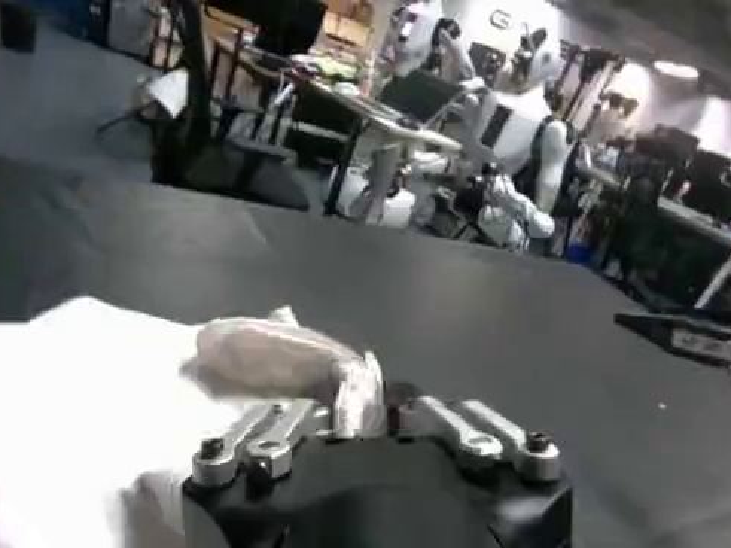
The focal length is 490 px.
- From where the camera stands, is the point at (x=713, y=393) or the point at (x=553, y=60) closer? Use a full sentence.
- Between the point at (x=713, y=393) and the point at (x=553, y=60), the one closer to the camera is the point at (x=713, y=393).
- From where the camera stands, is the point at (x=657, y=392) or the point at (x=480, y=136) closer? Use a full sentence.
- Between the point at (x=657, y=392) and the point at (x=480, y=136), the one closer to the camera is the point at (x=657, y=392).
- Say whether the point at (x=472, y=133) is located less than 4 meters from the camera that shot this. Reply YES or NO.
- YES.
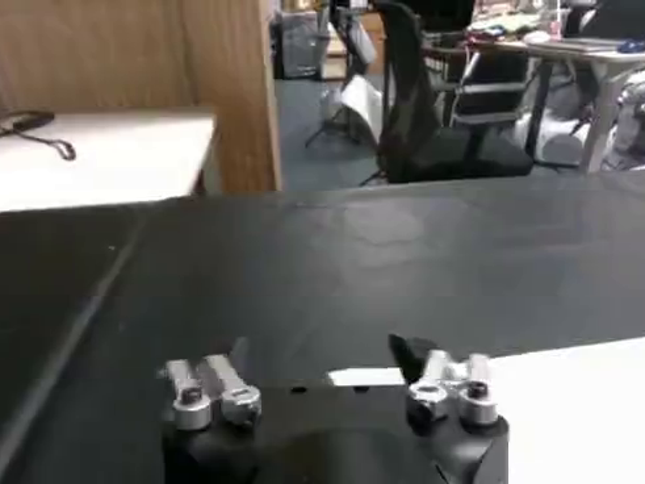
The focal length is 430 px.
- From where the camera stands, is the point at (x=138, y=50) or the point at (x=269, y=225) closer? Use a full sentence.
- Between the point at (x=138, y=50) and the point at (x=269, y=225), the one closer to the camera is the point at (x=269, y=225).
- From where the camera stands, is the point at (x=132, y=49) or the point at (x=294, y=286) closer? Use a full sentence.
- Between the point at (x=132, y=49) and the point at (x=294, y=286), the one closer to the camera is the point at (x=294, y=286).
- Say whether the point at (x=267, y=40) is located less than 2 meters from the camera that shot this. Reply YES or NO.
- YES.
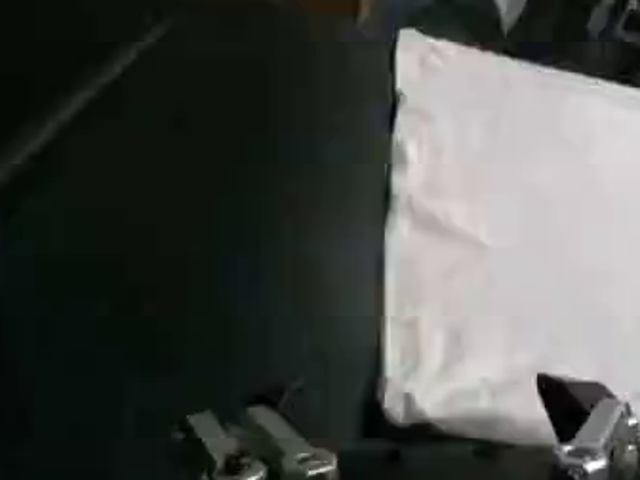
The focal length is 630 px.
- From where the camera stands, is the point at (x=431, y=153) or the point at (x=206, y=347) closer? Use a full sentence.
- Between the point at (x=431, y=153) and the point at (x=206, y=347), the one closer to the camera is the point at (x=206, y=347).
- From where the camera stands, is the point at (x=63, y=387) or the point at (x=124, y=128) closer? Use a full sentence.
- Between the point at (x=63, y=387) and the point at (x=124, y=128), the one closer to the camera is the point at (x=63, y=387).
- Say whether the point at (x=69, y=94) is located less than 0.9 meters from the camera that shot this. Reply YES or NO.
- YES.
